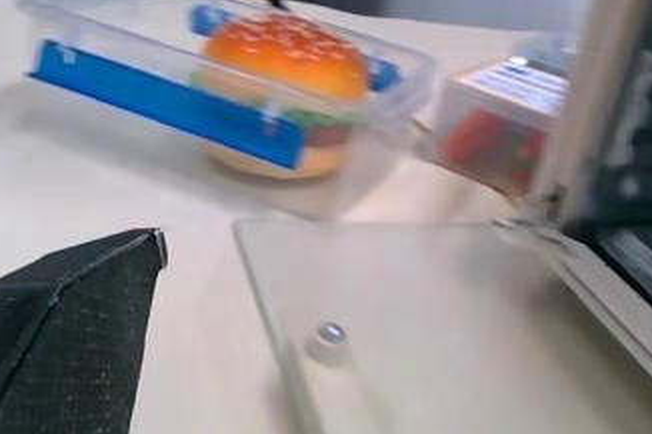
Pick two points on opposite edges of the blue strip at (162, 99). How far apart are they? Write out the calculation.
Actual span ≈ 13.9 cm
Endpoints: (38, 55), (300, 149)
Apparent span = √((300 - 38)² + (149 - 55)²) = 278 px
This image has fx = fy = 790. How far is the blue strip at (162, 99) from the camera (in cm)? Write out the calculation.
Distance = focal length · actual span / apparent span = 790 · 13.9 / 278 = 39.5 cm
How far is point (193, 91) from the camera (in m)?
0.378
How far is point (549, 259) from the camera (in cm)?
34.0
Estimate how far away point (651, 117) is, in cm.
34.5
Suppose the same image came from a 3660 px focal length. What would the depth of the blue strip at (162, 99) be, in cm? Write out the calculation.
Distance = focal length · actual span / apparent span = 3660 · 13.9 / 278 = 183.0 cm
